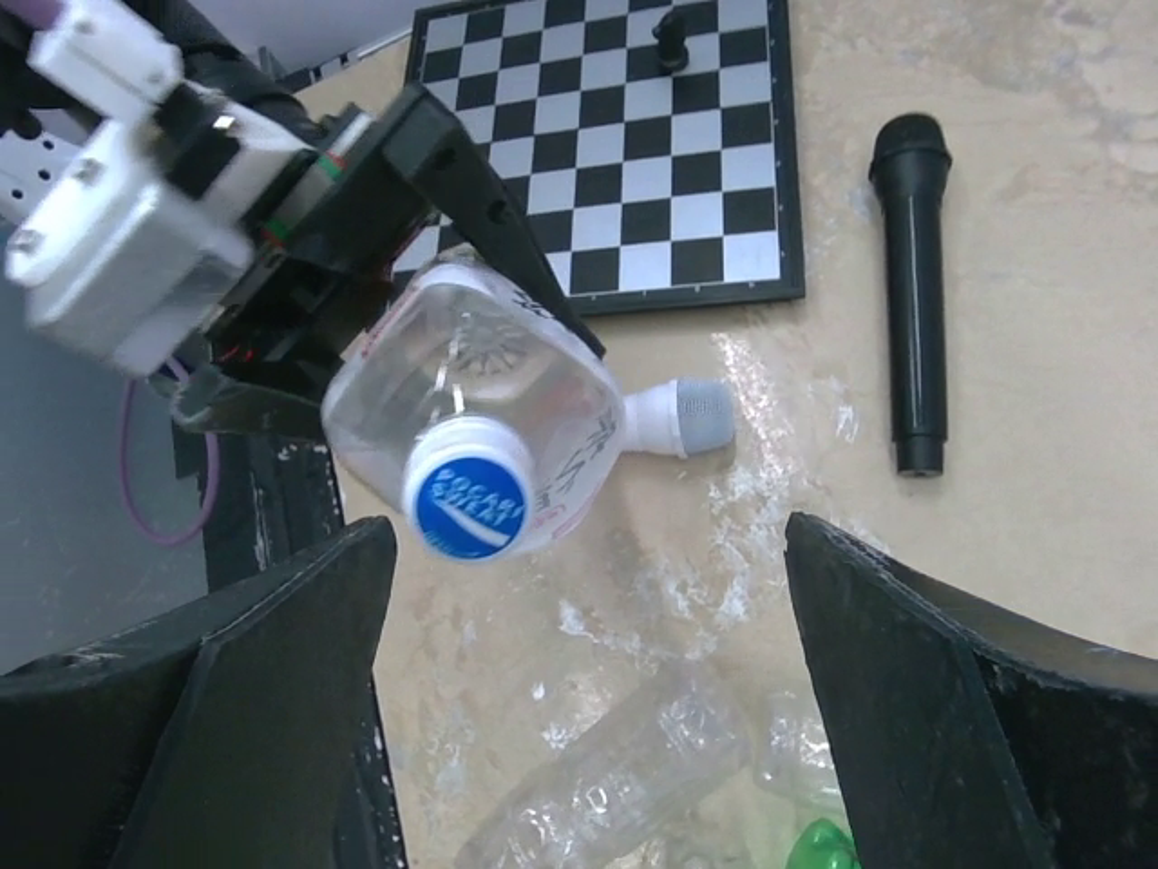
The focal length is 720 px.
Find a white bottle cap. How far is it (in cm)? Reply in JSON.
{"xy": [467, 489], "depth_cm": 15.2}
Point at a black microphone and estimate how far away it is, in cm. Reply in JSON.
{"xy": [911, 154], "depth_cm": 43.6}
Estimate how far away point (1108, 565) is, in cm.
38.2
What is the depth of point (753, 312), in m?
0.478
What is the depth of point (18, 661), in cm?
53.0
